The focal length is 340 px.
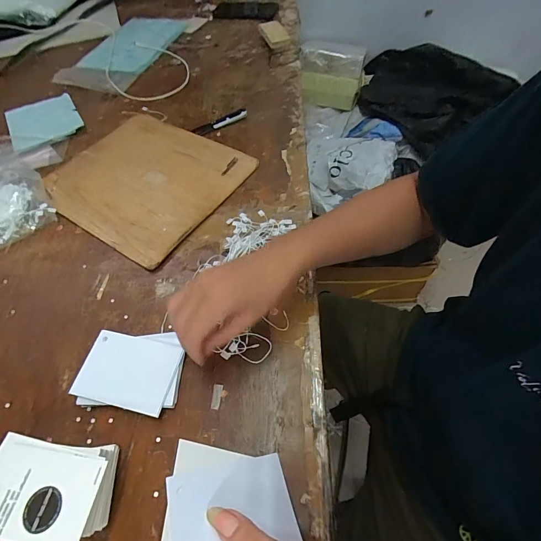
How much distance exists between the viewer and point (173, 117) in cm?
61.3

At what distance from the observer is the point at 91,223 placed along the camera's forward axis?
0.49 m

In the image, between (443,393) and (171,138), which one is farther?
(171,138)

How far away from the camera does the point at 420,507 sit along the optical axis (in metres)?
0.41

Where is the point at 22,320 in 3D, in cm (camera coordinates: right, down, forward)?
(-30.1, 6.1, 41.3)

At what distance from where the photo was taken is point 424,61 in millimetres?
1257

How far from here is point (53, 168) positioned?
1.835 ft

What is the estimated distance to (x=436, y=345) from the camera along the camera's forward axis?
42.3cm

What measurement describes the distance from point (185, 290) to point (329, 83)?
3.899ft

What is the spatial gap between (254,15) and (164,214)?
0.68 m

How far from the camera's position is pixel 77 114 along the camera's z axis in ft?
2.07

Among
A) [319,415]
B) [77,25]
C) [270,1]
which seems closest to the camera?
[319,415]

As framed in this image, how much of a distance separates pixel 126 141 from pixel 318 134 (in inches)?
30.83

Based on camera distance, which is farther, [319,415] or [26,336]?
[26,336]

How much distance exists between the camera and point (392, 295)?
1.14m

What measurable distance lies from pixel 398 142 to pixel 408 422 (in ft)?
3.25

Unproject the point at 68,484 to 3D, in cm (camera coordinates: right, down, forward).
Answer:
(-15.9, 16.8, 26.7)

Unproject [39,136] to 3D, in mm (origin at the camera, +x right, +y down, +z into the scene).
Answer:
(-396, -230, 582)

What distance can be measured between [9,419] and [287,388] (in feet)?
0.94

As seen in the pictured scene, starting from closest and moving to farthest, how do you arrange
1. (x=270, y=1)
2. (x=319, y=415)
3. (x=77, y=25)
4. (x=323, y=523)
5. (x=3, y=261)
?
(x=323, y=523)
(x=319, y=415)
(x=3, y=261)
(x=77, y=25)
(x=270, y=1)

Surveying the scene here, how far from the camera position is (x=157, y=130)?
1.945 ft

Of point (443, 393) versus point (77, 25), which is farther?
point (77, 25)

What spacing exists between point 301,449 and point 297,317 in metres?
0.13
